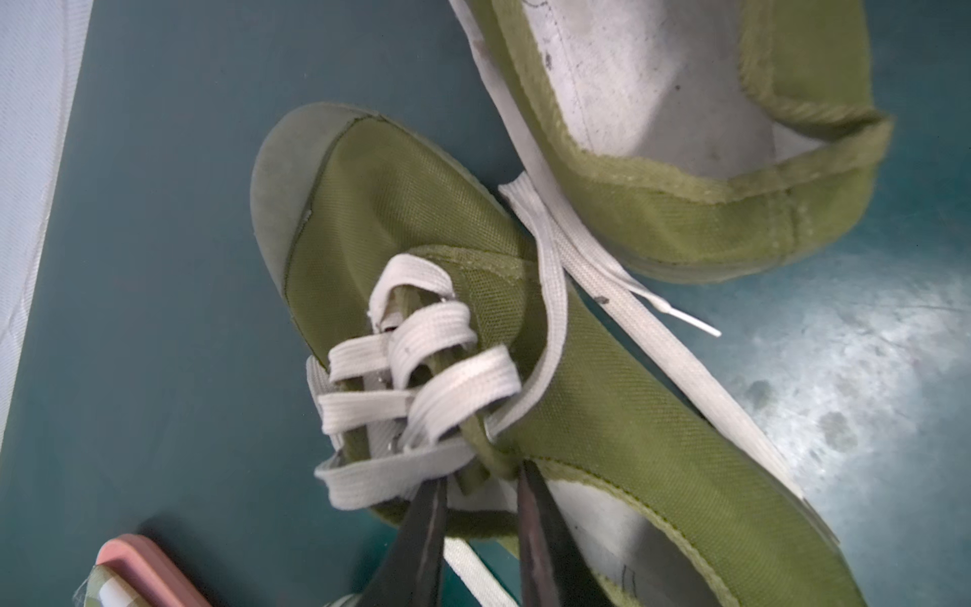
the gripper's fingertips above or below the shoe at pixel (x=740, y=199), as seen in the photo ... below
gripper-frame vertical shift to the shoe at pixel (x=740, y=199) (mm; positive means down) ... -71
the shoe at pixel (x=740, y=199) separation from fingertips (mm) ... 95
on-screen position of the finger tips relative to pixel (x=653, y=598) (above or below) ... above
